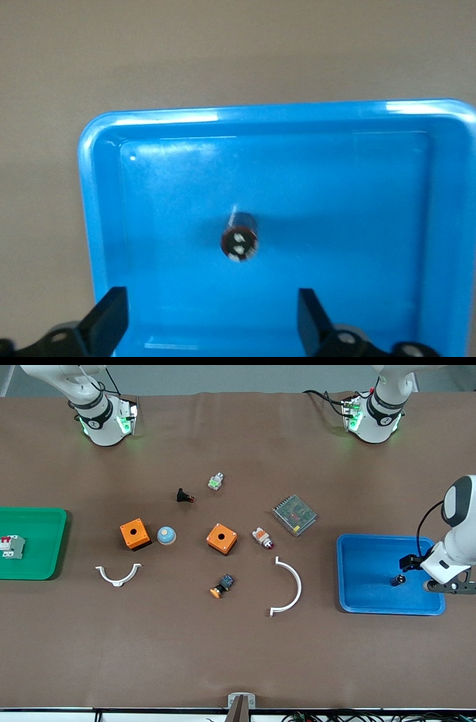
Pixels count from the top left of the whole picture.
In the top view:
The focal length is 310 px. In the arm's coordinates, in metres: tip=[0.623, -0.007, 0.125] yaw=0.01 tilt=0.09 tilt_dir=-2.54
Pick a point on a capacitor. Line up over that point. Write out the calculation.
Capacitor: at (239, 240)
Spot straight below the gripper: (226, 253)
Error right in the picture: about 0.011 m
Error up in the picture: about 0.011 m
Picture right, in the arm's axes = (cos(yaw), sin(yaw)) = (cos(0.01), sin(0.01)) = (1.000, 0.010)
Picture up, in the arm's axes = (-sin(yaw), cos(yaw)) = (-0.010, 1.000)
Move = error right * picture right + error up * picture up = 0.011 * (1.000, 0.010) + 0.011 * (-0.010, 1.000) = (0.011, 0.011) m
Goal = tip + move = (0.623, -0.007) + (0.011, 0.011) = (0.634, 0.004) m
Length of the move = sqrt(0.011^2 + 0.011^2) = 0.016 m
Lined up already (within 0.02 m)? 0.016 < 0.02, so yes
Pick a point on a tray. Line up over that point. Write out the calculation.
Tray: at (92, 196)
Spot straight below the gripper: (226, 253)
Error right in the picture: about -0.119 m
Error up in the picture: about 0.045 m
Picture right, in the arm's axes = (cos(yaw), sin(yaw)) = (cos(0.01), sin(0.01)) = (1.000, 0.010)
Picture up, in the arm's axes = (-sin(yaw), cos(yaw)) = (-0.010, 1.000)
Move = error right * picture right + error up * picture up = -0.119 * (1.000, 0.010) + 0.045 * (-0.010, 1.000) = (-0.119, 0.044) m
Goal = tip + move = (0.623, -0.007) + (-0.119, 0.044) = (0.504, 0.037) m
Length of the move = sqrt((-0.119)^2 + 0.044^2) = 0.127 m
Lined up already (within 0.02 m)? 0.127 >= 0.02, so no
